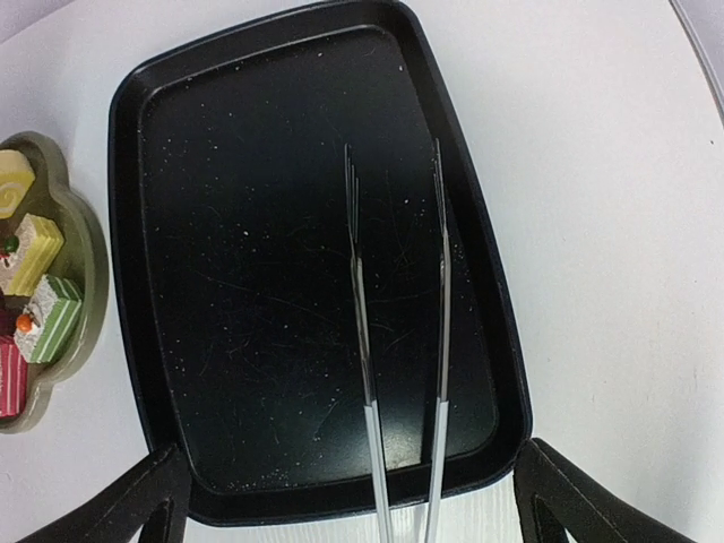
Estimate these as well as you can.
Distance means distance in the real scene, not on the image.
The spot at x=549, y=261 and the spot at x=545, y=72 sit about 0.147 meters from each other.
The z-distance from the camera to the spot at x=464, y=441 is 0.224 meters.
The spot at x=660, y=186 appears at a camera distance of 0.229 meters.
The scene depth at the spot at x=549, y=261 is 0.232 meters.
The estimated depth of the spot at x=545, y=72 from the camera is 0.246 meters.
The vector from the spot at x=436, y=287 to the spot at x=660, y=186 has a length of 0.199 meters.
